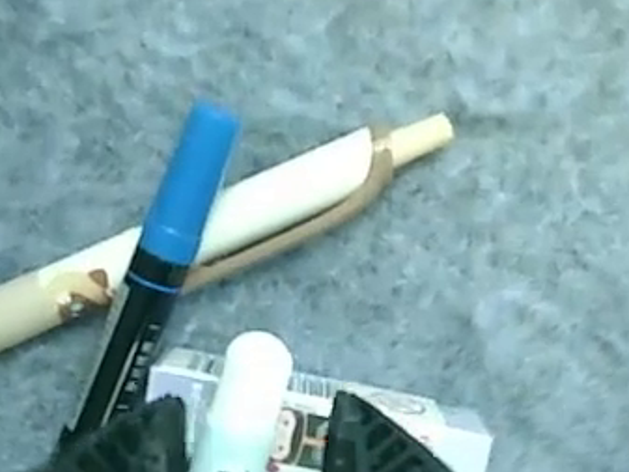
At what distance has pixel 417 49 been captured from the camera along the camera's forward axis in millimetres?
155

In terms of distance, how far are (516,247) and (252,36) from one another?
0.062 metres

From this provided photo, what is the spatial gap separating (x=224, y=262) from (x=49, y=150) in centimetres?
3.9

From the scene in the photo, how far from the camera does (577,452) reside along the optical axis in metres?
0.161

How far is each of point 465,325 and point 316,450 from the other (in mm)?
37

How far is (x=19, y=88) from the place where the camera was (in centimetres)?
15.2

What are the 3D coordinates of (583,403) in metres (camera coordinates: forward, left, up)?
(0.161, -0.050, -0.031)

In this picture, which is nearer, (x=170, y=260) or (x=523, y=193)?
(x=170, y=260)

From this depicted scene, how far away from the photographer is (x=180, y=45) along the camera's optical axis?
15.3 centimetres

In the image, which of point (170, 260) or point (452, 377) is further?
point (452, 377)

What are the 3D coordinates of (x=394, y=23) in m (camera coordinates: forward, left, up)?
(0.155, -0.014, 0.038)

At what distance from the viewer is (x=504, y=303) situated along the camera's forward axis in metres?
0.159

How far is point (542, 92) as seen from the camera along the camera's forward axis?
0.516ft

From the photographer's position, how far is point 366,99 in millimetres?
155

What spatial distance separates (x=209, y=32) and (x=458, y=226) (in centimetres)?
5.8

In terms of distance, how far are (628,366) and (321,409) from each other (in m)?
0.059

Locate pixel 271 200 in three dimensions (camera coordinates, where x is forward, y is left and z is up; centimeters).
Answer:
(14.7, 0.8, 0.6)

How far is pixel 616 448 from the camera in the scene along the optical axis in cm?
16.2

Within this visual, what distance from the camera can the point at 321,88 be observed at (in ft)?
0.508

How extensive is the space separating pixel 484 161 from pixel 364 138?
2.4 centimetres

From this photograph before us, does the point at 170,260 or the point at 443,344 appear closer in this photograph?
the point at 170,260
